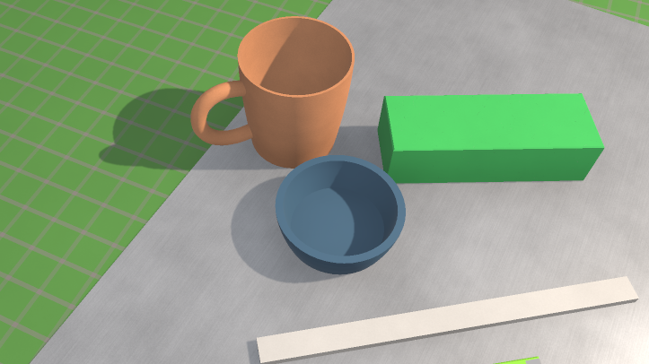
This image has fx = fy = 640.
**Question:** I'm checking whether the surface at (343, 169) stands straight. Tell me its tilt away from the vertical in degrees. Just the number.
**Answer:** 11

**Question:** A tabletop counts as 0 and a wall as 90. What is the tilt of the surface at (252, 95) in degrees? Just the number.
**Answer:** 88

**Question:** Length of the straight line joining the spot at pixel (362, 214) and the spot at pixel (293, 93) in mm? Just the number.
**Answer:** 107

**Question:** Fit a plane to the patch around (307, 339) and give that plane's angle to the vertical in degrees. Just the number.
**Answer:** 90

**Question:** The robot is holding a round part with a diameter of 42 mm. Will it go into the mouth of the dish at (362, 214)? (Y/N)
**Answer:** Y

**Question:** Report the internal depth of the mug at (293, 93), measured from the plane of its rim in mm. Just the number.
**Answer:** 74

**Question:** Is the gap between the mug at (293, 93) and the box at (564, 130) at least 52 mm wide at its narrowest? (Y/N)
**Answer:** N

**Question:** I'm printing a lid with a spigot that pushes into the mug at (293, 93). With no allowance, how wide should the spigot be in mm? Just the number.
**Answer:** 68

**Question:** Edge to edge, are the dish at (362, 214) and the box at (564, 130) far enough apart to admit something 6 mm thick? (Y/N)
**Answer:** Y

